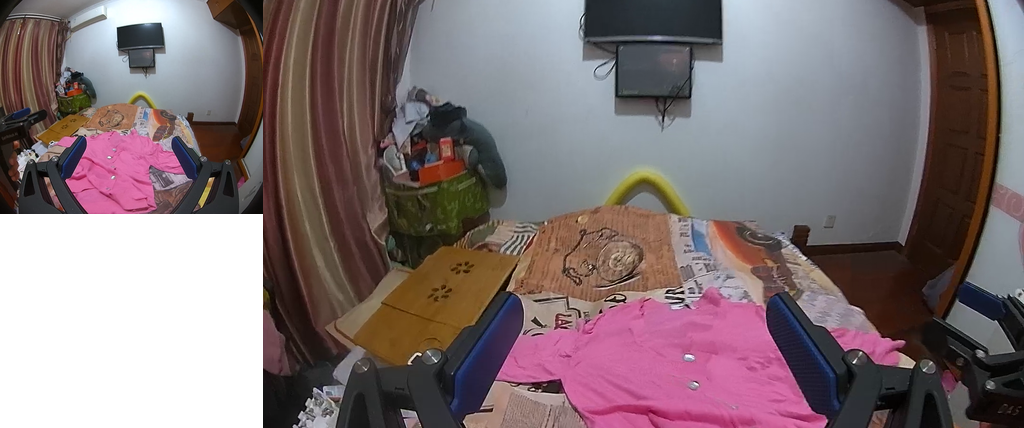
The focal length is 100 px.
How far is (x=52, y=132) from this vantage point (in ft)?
2.372

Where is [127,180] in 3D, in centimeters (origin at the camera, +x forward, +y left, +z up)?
(27.5, 0.1, -23.1)

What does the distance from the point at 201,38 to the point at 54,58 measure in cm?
276.3

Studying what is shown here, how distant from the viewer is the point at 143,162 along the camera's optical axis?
1.206 feet

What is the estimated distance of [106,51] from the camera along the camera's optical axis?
1539mm

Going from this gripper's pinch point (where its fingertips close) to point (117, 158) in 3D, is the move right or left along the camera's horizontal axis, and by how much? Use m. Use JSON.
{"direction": "left", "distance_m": 0.047}

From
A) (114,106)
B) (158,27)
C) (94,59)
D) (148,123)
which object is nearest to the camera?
(148,123)

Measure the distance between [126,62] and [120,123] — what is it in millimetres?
1154

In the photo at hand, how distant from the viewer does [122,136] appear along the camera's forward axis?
526mm

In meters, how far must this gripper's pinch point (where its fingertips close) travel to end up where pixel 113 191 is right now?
0.220

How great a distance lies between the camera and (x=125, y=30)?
126.5cm

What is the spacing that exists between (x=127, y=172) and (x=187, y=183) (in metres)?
0.223

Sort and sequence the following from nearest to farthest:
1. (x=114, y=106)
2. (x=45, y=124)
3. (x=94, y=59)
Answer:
(x=114, y=106) < (x=45, y=124) < (x=94, y=59)

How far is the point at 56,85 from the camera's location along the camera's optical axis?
1.635m

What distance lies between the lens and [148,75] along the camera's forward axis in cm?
151.1

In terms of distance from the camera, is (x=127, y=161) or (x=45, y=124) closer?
(x=127, y=161)

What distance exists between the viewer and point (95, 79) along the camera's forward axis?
1784mm

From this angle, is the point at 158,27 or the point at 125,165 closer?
the point at 125,165

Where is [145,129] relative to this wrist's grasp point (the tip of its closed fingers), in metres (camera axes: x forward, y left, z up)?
(0.453, -0.098, -0.082)

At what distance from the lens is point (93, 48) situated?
156.7 centimetres

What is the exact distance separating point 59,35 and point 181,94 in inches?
105.96

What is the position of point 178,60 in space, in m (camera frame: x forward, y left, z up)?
(1.292, -0.774, 0.746)

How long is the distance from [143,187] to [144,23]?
1.832m

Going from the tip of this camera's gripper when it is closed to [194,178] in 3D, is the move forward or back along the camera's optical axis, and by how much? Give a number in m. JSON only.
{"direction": "back", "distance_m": 0.073}

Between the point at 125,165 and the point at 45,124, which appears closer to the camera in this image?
the point at 125,165

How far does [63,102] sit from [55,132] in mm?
1110

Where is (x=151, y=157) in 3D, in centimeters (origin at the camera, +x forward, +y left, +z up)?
(37.7, -9.6, -19.6)
